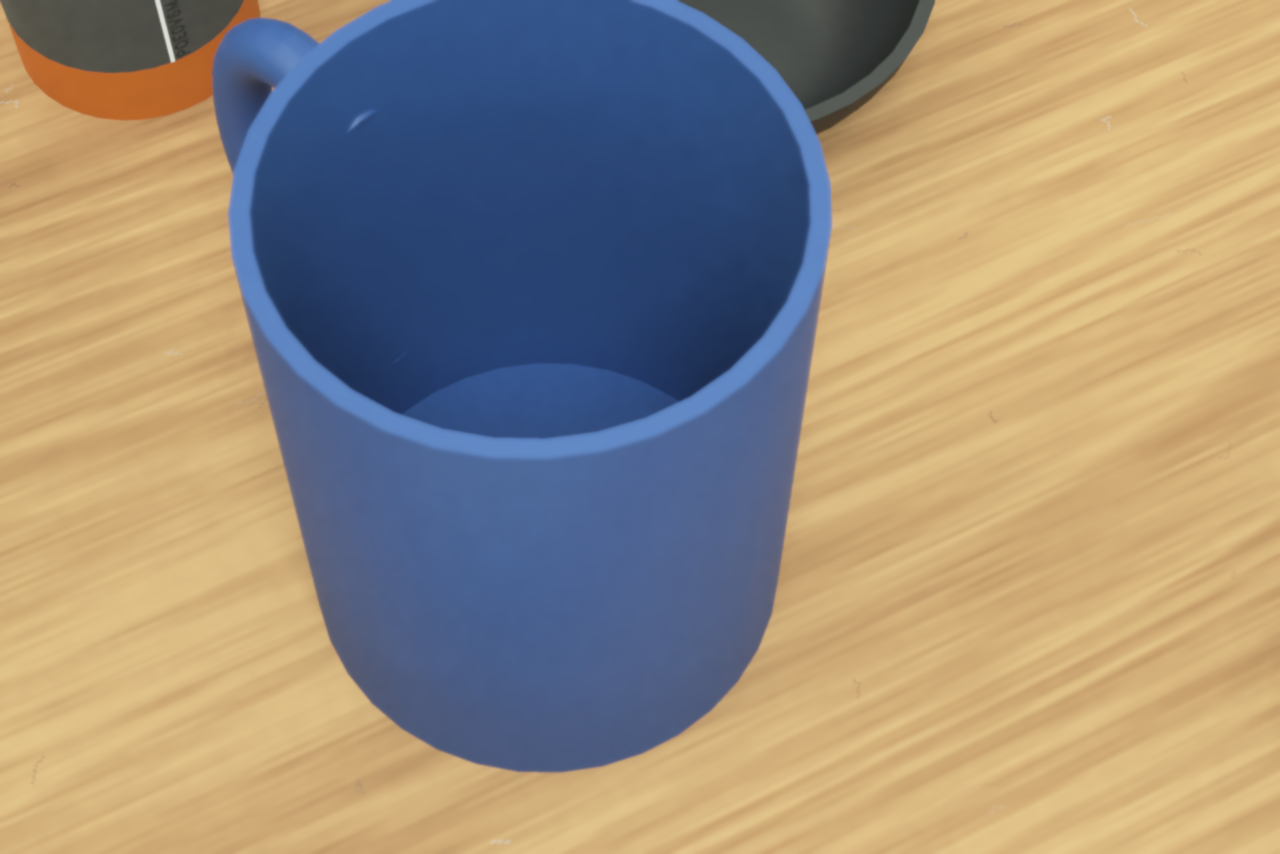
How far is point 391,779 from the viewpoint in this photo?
14.82 inches

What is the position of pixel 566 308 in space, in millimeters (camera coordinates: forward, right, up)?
(399, -13, 22)

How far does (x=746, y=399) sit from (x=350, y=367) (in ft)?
0.349

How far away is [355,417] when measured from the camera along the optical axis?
0.288 metres

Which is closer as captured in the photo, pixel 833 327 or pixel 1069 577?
pixel 1069 577

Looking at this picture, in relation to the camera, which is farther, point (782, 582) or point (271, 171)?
point (782, 582)

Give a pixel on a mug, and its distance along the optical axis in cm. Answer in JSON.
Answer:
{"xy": [530, 306], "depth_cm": 39.8}

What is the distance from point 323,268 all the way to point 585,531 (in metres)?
0.075

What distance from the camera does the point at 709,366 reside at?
1.287ft

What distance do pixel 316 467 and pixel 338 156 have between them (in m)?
0.053

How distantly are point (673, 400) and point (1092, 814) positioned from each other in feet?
0.351

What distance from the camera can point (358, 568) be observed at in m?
0.333

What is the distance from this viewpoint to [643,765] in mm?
378

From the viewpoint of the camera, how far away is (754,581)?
356 millimetres

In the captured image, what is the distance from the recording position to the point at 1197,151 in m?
0.448

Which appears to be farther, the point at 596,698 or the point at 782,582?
the point at 782,582

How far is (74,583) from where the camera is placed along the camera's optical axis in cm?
39.5

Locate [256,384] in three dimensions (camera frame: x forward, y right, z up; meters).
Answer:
(0.417, -0.073, 0.008)
